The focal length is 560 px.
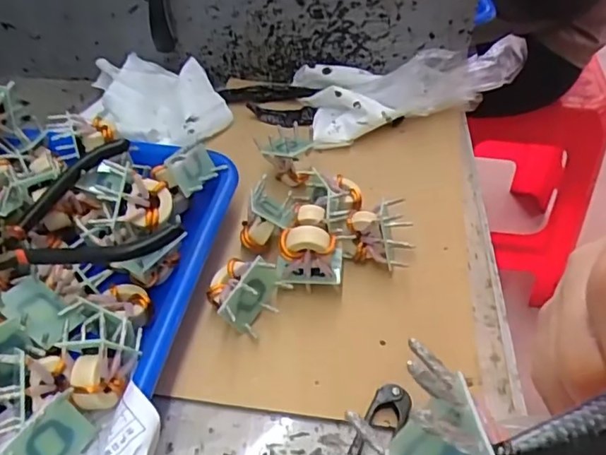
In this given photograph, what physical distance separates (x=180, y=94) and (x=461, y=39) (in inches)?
8.90

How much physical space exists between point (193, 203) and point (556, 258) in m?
0.94

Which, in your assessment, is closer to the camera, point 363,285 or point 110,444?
point 110,444

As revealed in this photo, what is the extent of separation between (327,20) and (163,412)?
1.042 ft

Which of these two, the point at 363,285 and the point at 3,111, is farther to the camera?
the point at 3,111

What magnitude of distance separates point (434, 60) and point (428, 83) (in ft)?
0.06

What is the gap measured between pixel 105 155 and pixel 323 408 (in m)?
0.20

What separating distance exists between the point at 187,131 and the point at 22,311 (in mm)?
189

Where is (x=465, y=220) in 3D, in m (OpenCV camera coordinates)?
(0.112, -0.005, 0.385)

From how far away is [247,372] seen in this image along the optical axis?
0.986 ft

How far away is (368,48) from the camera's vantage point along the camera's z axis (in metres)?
0.46

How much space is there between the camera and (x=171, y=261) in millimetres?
338

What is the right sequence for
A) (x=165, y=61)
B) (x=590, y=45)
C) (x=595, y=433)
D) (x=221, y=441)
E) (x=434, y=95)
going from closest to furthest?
(x=595, y=433)
(x=221, y=441)
(x=434, y=95)
(x=165, y=61)
(x=590, y=45)

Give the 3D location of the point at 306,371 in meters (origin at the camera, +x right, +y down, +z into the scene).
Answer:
(0.002, 0.078, 0.302)

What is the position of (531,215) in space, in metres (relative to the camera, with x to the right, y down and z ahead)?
(0.552, -0.030, 1.347)

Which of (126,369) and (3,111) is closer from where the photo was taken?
(126,369)

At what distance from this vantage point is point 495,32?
0.71 metres

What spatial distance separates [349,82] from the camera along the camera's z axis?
0.46 metres

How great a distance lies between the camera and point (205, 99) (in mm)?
440

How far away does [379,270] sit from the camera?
0.35 metres

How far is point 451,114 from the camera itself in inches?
17.91

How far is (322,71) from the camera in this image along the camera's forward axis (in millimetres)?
458

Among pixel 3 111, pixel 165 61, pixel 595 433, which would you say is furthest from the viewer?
pixel 165 61
